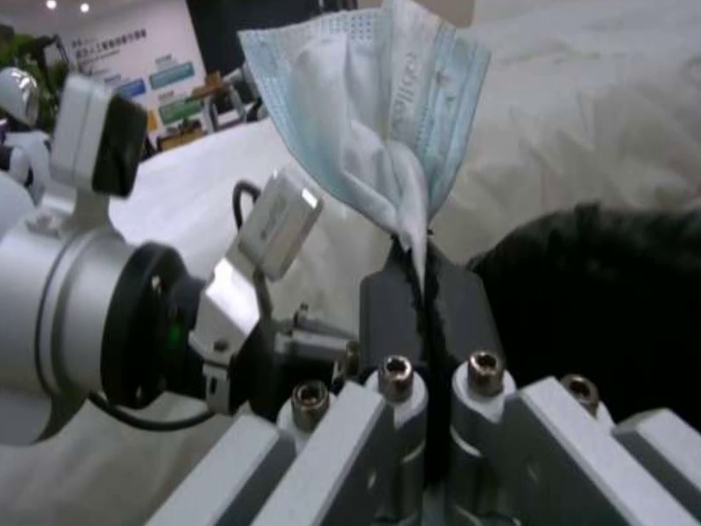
| true distance the crumpled pale-blue face mask at <390, 116> to point <214, 303> | 136 mm |
| depth of point <214, 333> | 238 mm |
| nearest pick (point <490, 140>, the crumpled pale-blue face mask at <390, 116>) | the crumpled pale-blue face mask at <390, 116> |
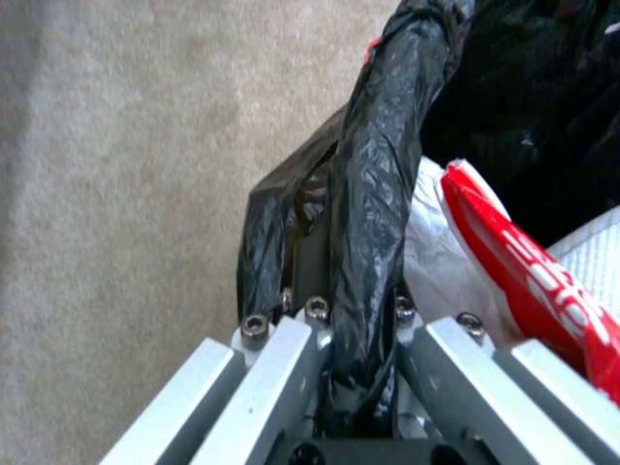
| true distance point <21, 400> to point <252, 24> | 604 mm |
| depth of point <252, 24> | 658 mm |
| nearest pick (point <55, 179>, point <255, 119>) | point <55, 179> |
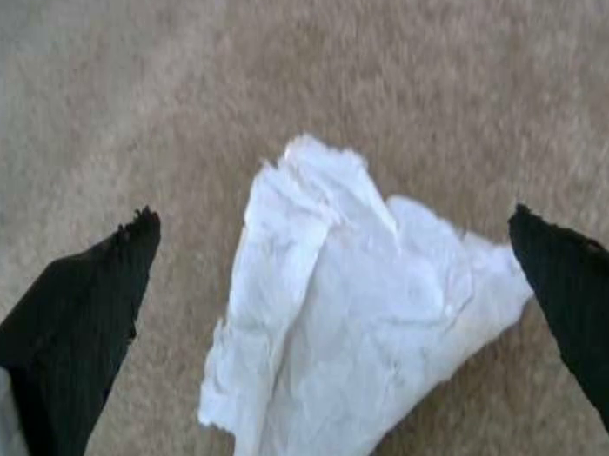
| true distance point <184, 115> to the tissue at <350, 333> | 131 mm |
| depth of the tissue at <350, 333> | 145 mm |
| nearest pick (point <94, 268>, point <184, 115>) | point <94, 268> |
